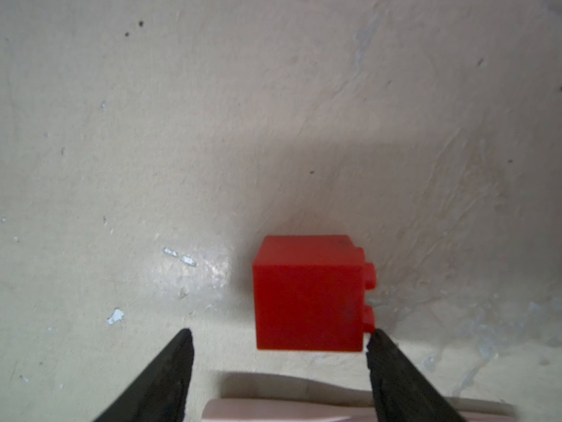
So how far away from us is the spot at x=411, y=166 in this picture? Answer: The camera is 105 mm from the spot at x=411, y=166.
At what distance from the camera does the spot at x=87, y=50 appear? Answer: It's roughly 108 mm from the lens.
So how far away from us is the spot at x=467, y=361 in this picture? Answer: 119 mm from the camera.
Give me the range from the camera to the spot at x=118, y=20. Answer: Somewhere near 105 mm.
